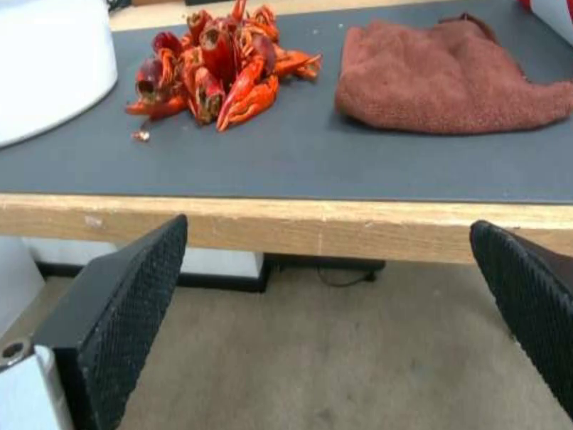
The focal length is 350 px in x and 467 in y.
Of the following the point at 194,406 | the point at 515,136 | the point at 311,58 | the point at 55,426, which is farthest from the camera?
the point at 194,406

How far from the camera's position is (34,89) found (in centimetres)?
31.2

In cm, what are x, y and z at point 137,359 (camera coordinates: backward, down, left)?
(-9.4, 2.9, 4.0)

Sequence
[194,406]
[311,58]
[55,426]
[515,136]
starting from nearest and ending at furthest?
[55,426], [515,136], [311,58], [194,406]

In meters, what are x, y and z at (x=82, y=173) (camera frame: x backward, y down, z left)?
(-0.268, -0.024, 0.156)

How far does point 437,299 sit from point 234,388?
65.7 centimetres

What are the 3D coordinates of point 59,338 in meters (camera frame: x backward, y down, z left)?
(-0.075, 0.020, 0.048)

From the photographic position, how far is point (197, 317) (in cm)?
120.0

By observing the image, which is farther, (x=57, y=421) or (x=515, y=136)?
(x=515, y=136)

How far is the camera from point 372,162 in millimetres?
225

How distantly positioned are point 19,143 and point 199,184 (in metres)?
0.215

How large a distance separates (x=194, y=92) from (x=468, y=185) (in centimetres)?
22.4

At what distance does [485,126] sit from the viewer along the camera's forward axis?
0.226 meters

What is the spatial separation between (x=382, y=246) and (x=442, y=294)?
1021 millimetres

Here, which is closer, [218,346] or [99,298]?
[99,298]

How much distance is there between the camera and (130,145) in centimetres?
29.0

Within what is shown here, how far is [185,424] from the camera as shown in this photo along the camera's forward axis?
37.94 inches

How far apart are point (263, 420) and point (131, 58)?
751 millimetres

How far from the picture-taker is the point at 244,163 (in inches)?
9.64

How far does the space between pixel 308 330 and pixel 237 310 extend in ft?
0.850

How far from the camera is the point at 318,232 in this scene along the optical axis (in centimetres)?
20.2

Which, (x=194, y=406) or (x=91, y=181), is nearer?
(x=91, y=181)

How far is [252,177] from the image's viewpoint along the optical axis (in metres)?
0.232
